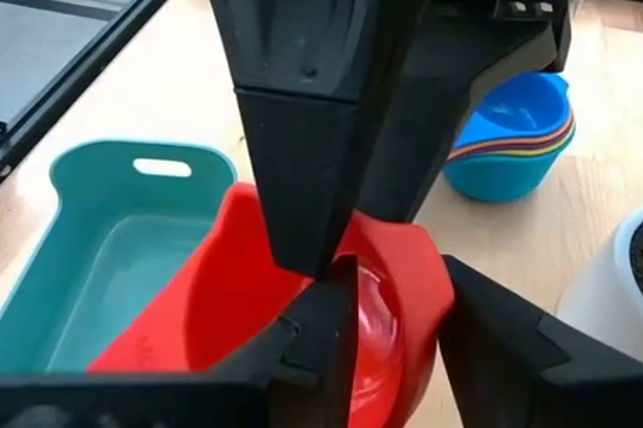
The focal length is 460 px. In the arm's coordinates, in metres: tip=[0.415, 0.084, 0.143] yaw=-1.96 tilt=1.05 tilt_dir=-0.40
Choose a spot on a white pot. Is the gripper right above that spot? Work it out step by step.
White pot: pixel (603, 306)
Going straight down, the gripper lands at: (399, 282)
Offset right in the image ≈ 0.112 m
Offset up in the image ≈ 0.047 m (measured parallel to the ground, though from here the point appears below the landing spot)
Image right, in the arm's axes = (cos(yaw), sin(yaw)) = (cos(-1.96), sin(-1.96)) = (-0.379, -0.925)
Image up, in the arm's axes = (-sin(yaw), cos(yaw)) = (0.925, -0.379)
Move = offset right · image right + offset up · image up = 0.112 · (-0.379, -0.925) + 0.047 · (0.925, -0.379) = (0.001, -0.121) m
New position = tip + move = (0.415, 0.084) + (0.001, -0.121) = (0.416, -0.037) m
Length of the move = √(0.001² + (-0.121)²) = 0.121 m
Lined up (within 0.02 m)? 0.121 ≥ 0.02, so no
